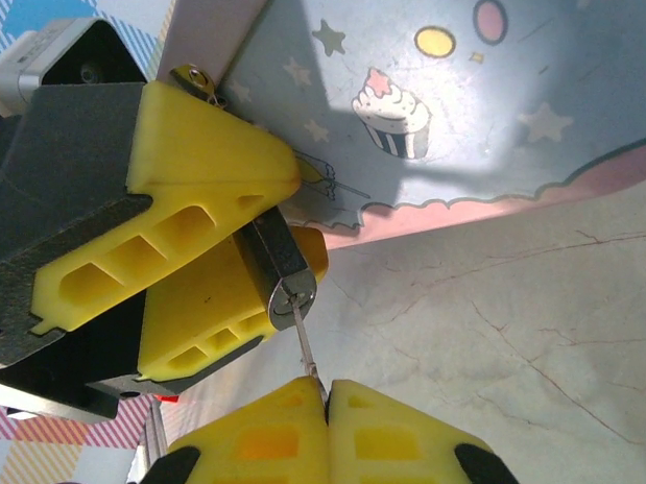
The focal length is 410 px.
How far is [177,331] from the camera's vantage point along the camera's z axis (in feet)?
0.375

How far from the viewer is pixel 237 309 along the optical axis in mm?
114

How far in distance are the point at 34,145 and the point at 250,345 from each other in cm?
8.0

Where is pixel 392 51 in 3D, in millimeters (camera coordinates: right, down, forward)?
(13, -35, 76)

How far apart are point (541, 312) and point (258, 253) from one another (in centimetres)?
8.7

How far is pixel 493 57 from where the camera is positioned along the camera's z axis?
0.069 m

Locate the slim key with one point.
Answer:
(306,344)

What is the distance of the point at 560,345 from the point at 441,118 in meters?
0.077

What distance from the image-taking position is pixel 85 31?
0.143 metres

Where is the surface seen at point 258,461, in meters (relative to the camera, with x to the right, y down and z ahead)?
(-0.010, 0.032, 0.060)

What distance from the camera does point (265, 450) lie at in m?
0.071

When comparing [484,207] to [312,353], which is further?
[312,353]

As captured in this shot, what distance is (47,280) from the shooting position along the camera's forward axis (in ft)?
0.255

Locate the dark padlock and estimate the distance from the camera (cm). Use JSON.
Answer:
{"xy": [285, 280], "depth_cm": 9.5}

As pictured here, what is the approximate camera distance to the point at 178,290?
119 mm

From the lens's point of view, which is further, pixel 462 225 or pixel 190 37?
pixel 462 225

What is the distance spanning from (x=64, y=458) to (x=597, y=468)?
69.6 cm

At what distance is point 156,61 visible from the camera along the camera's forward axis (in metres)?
0.620

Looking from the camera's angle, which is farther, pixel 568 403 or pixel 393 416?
pixel 568 403
